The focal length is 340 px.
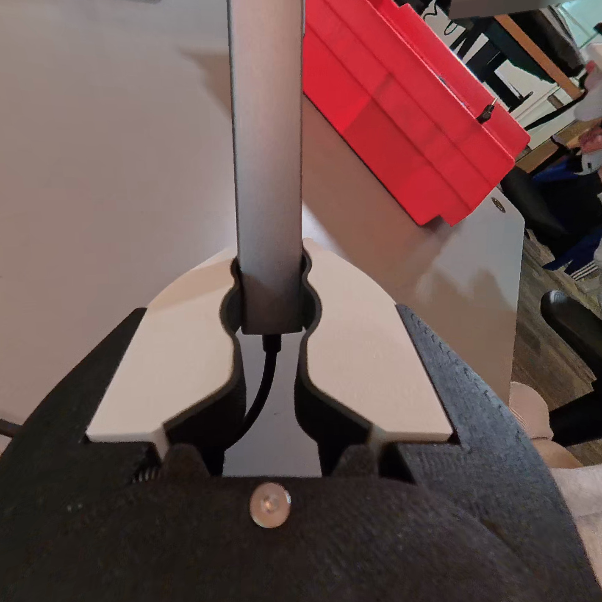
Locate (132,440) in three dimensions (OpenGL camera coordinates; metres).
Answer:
(-0.031, -0.025, -0.063)

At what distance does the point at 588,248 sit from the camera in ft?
6.981

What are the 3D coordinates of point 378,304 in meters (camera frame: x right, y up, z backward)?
(0.021, 0.000, -0.097)

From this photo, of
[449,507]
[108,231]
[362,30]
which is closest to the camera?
[449,507]

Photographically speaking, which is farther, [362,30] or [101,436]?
[362,30]

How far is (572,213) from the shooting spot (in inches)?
85.95

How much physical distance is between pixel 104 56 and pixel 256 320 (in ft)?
0.782

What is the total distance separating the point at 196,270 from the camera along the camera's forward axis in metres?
0.107

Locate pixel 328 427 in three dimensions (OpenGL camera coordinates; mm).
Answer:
(5, -25, -74)

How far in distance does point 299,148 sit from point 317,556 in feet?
0.314

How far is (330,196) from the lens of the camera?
302 millimetres

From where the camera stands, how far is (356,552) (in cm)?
4.9

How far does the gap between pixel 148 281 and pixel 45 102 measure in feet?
0.405

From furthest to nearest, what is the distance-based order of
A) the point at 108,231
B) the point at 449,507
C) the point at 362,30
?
1. the point at 362,30
2. the point at 108,231
3. the point at 449,507

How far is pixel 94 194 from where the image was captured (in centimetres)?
16.7

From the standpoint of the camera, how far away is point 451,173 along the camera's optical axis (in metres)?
0.325

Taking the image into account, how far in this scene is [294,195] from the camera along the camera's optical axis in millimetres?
105

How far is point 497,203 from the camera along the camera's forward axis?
60.0 centimetres

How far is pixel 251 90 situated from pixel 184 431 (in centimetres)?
9.0

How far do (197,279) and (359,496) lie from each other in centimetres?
7.2

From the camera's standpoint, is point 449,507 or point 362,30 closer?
point 449,507

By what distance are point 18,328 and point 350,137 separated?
1.137 feet
